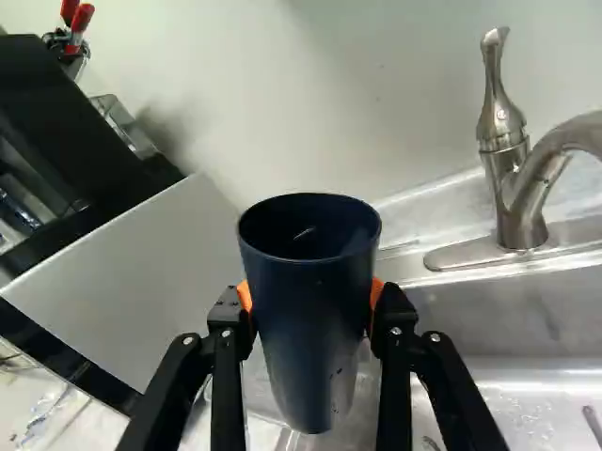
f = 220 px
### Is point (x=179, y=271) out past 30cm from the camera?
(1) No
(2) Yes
2

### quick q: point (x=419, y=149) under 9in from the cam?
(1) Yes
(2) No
2

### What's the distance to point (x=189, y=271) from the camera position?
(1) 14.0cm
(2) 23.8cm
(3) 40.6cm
3

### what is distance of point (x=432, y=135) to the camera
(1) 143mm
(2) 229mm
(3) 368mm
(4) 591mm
3

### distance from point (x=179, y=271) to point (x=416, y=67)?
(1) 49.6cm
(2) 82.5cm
1

